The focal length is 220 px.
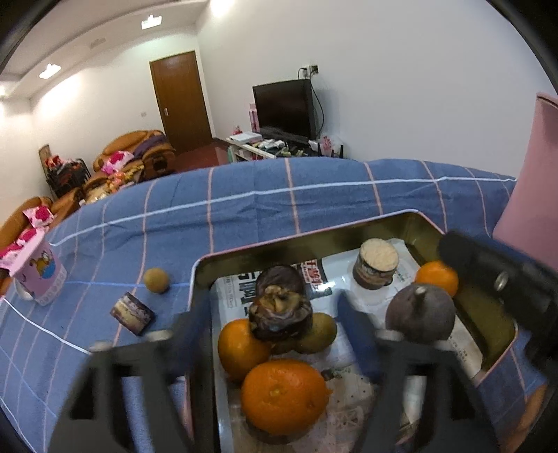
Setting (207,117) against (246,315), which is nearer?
(246,315)

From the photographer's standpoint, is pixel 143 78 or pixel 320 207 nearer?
pixel 320 207

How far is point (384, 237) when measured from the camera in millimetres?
185

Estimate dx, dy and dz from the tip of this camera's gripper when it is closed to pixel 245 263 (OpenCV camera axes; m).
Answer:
(-0.021, -0.015, 0.036)

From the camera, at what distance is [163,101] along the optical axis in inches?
116.66

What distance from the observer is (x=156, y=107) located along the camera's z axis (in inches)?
116.63

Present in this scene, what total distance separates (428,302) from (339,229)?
0.301 feet

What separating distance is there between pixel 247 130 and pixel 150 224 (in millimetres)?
2671

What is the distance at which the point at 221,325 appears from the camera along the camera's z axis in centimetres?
15.3

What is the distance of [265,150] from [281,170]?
4.836ft

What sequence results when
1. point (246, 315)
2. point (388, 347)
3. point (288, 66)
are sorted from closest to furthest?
point (388, 347), point (246, 315), point (288, 66)

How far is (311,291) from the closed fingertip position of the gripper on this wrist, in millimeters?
50

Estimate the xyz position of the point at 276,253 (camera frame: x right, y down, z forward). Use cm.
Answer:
(0.3, 1.2, 16.9)

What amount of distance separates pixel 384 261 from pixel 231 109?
10.570ft

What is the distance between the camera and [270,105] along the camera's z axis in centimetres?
154.8

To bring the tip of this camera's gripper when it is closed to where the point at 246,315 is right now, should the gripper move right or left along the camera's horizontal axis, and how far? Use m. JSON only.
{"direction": "left", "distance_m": 0.020}

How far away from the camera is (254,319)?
0.111 metres

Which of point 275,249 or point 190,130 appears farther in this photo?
point 190,130

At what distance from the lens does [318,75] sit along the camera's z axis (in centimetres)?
113.8

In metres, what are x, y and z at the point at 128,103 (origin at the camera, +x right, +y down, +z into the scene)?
(-2.613, -2.442, 2.607)

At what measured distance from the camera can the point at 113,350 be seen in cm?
5.9

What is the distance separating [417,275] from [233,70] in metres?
2.993

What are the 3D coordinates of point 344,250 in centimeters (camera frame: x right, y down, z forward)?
(6.4, 1.0, 18.5)

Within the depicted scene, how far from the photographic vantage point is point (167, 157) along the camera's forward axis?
269.3 centimetres

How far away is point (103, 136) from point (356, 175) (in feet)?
14.374

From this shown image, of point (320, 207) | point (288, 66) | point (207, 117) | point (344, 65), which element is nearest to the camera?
point (320, 207)

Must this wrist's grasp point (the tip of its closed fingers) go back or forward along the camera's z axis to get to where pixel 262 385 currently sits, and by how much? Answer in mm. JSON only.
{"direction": "back", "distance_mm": 42}
